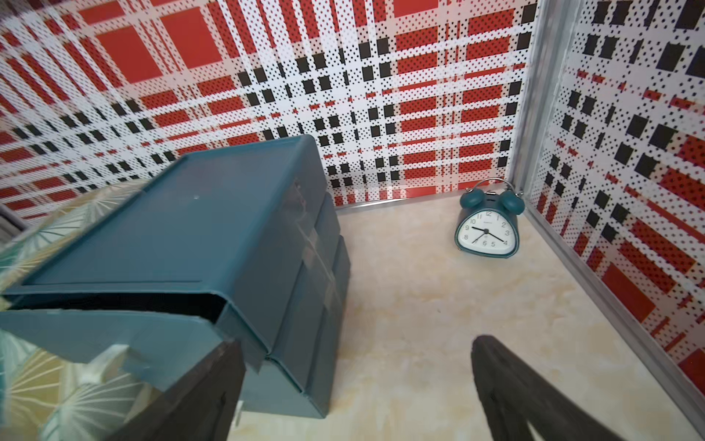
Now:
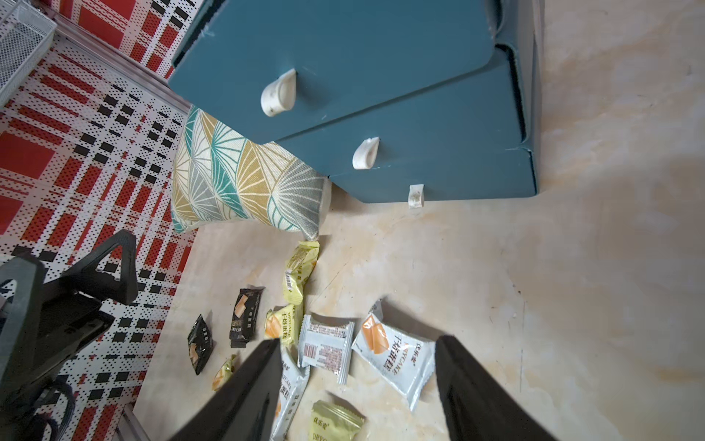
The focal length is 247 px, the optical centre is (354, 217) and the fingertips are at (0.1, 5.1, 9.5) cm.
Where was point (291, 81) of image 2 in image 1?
[121, 356]
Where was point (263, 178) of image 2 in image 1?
[58, 383]
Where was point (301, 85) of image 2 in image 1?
[132, 350]
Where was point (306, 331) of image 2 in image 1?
out of view
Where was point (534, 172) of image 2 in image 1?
[318, 407]
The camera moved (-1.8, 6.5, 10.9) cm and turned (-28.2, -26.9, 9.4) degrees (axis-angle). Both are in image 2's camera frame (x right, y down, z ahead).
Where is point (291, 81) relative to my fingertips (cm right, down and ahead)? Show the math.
In image 1: (121, 356)
Lens distortion: small, but non-square pixels can throw off triangulation
Estimated depth ≈ 12.7 cm
Right of the camera ≈ -3.2 cm
Down from the camera ≈ -6.5 cm
Offset = (right, down, depth) − fingertips = (-3.2, -6.5, 12.7) − (0.1, 5.1, 9.5) = (-3.3, -11.6, 3.2) cm
Would the fingertips close on that exact spot? no
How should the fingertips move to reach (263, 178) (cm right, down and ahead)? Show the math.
In image 1: (58, 383)
Lens distortion: small, but non-square pixels can throw off triangulation
Estimated depth ≈ 28.0 cm
Right of the camera ≈ -10.3 cm
Down from the camera ≈ -4.1 cm
Offset = (right, down, depth) − fingertips = (-10.3, -4.1, 28.0) − (0.1, 5.1, 9.5) = (-10.4, -9.2, 18.5) cm
Would the fingertips close on that exact spot? no
